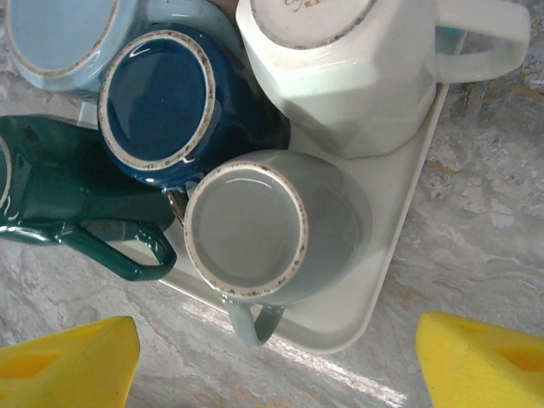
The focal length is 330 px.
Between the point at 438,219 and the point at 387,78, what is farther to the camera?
the point at 438,219

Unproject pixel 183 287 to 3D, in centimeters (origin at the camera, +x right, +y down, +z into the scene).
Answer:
(-6.8, 6.3, 25.0)

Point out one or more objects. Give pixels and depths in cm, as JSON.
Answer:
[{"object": "white mug", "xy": [348, 76], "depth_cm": 11.1}, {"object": "grey mug", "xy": [246, 225], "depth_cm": 12.9}, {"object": "white tray", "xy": [359, 287], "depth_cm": 20.8}, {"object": "navy mug", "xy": [157, 98], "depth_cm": 16.5}]

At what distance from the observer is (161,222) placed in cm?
24.7

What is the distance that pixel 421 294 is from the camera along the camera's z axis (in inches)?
7.82

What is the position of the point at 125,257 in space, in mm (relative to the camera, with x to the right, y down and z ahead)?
(-90, 32, 200)

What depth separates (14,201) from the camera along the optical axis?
6.24 inches

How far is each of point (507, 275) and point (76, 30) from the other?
0.914 ft

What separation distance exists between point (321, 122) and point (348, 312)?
12.8 centimetres

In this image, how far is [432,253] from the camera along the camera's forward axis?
0.197 m

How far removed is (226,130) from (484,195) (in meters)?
0.149

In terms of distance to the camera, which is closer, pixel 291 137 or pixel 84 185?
pixel 84 185

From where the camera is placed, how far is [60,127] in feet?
0.593

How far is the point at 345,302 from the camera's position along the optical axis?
0.691ft

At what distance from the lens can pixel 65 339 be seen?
7.6 centimetres

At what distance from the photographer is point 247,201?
0.422 ft

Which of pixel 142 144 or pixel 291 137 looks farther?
pixel 291 137

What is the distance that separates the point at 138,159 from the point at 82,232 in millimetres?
58
